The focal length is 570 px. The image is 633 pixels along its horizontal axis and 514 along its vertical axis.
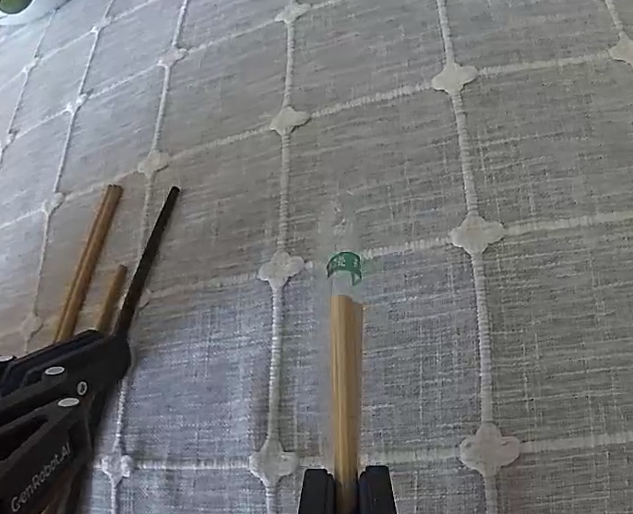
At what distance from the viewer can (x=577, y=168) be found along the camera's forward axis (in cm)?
17.6

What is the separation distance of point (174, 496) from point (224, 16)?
241 millimetres

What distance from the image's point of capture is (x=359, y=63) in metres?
0.23

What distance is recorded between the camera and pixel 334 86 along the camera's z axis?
0.773ft

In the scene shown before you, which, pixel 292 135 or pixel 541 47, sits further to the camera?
pixel 292 135

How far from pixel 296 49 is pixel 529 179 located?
0.13 m

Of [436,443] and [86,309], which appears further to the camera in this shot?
[86,309]

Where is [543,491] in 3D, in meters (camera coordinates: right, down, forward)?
(0.064, 0.065, 0.141)

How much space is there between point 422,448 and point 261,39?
0.677ft

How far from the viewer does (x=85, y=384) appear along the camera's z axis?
0.19 metres

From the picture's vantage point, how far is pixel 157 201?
0.25m

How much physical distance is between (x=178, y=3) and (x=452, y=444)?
11.56 inches

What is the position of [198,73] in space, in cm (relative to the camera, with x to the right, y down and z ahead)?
(-6.0, -9.5, 27.8)

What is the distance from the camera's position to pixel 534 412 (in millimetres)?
151

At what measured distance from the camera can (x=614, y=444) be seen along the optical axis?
0.14 m

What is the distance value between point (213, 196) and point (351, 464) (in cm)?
15.2

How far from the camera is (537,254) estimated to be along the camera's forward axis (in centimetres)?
17.1

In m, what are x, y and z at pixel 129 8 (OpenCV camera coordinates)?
(-0.125, -0.169, 0.342)

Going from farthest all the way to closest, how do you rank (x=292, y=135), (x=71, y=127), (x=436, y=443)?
1. (x=71, y=127)
2. (x=292, y=135)
3. (x=436, y=443)

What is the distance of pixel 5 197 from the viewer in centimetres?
31.7

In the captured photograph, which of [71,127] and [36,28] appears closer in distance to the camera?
[71,127]

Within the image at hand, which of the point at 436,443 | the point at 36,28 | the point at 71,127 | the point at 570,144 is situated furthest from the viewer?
the point at 36,28

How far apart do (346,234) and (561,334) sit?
0.271ft
